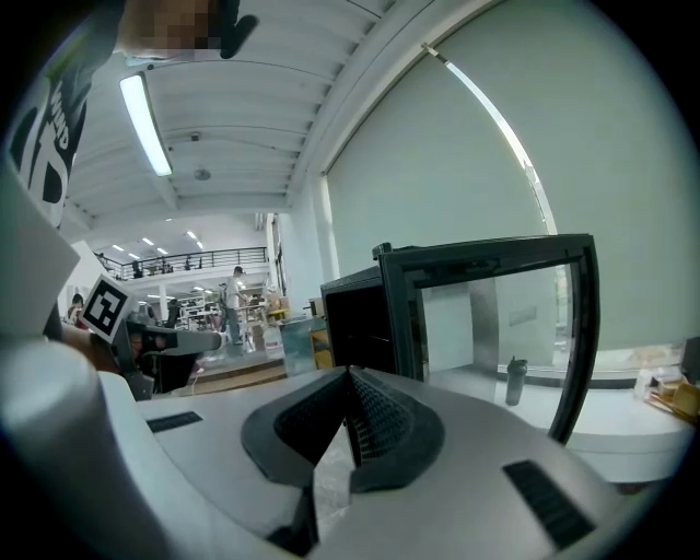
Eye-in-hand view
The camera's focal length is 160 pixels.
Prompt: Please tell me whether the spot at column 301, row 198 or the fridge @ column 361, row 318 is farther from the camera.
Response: The spot at column 301, row 198.

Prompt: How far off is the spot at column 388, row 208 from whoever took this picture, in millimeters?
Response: Roughly 1237 millimeters.

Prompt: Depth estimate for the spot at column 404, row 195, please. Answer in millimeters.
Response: Roughly 1098 millimeters.

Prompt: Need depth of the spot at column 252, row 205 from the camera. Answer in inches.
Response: Roughly 102.2 inches.

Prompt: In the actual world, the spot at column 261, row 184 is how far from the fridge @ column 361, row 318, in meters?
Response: Roughly 3.039 meters.

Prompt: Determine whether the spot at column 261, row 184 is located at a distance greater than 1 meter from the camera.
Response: Yes.

